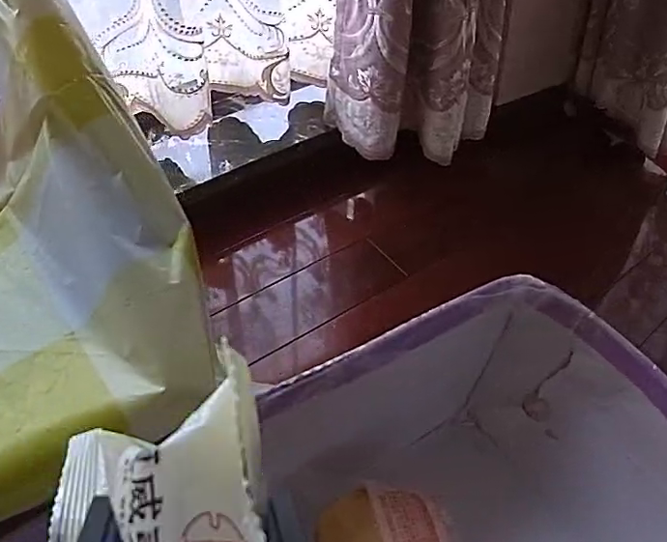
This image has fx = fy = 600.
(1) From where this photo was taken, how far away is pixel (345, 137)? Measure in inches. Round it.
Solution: 46 in.
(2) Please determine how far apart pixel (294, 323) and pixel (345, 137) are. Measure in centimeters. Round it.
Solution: 39 cm.
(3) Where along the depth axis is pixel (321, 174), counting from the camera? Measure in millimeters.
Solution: 1290 mm.
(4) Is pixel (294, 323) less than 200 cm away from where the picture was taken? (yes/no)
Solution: Yes.
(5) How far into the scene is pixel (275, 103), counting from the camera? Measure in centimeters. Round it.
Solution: 124 cm.
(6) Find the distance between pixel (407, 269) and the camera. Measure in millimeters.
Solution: 1133 mm.
